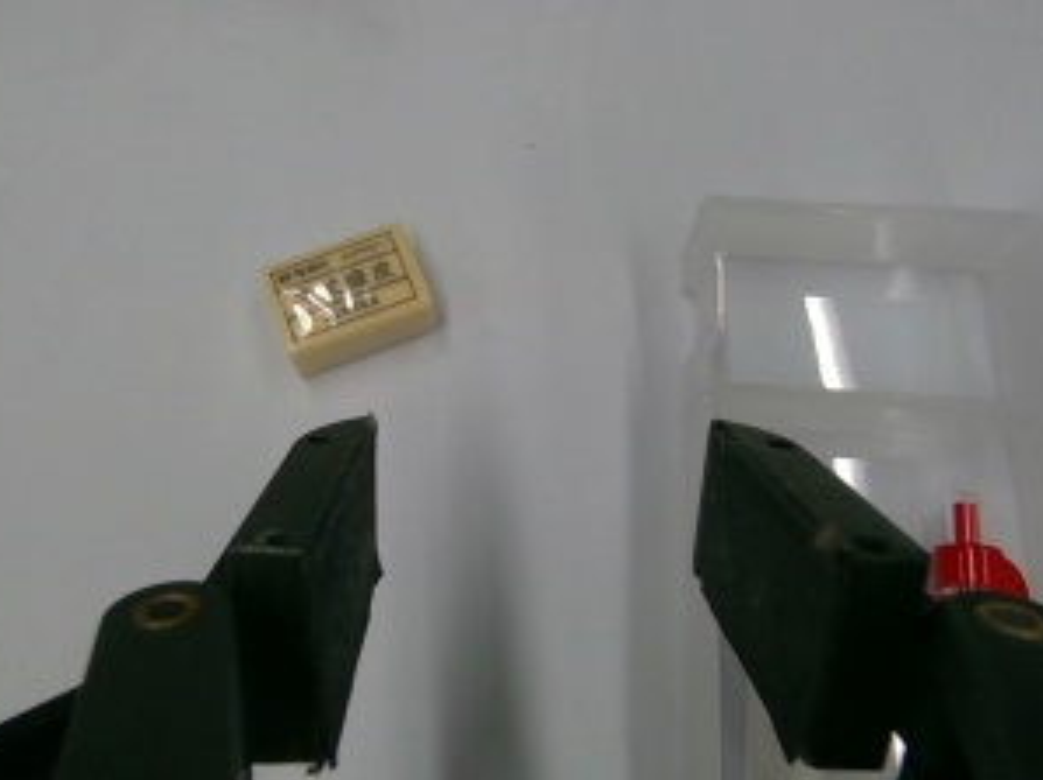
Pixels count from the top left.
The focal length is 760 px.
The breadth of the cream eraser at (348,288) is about 30 mm.
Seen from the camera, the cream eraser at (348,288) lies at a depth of 159 mm.
